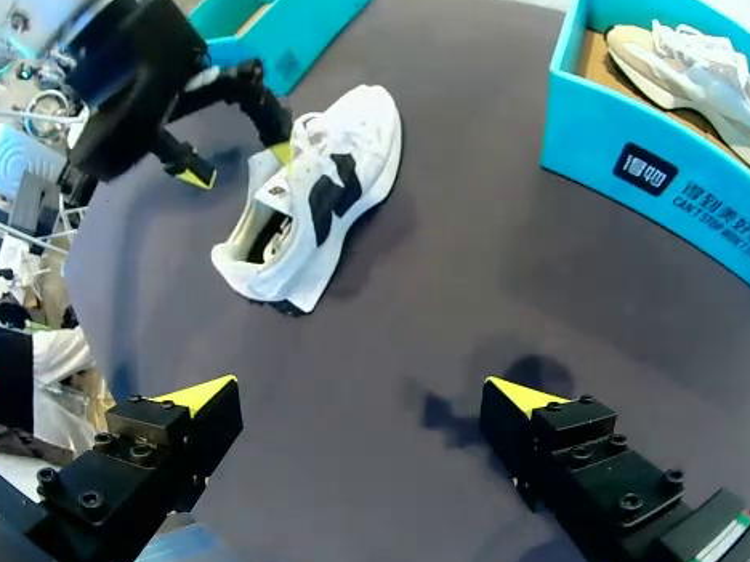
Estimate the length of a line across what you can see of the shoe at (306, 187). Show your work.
Real span ≈ 12.8 cm
Opposite edges: (256, 154), (356, 220)
Span in pixels = √((356 − 256)² + (220 − 154)²) = 120 px
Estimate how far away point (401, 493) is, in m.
0.280
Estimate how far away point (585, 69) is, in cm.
32.3
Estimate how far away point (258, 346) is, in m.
0.387
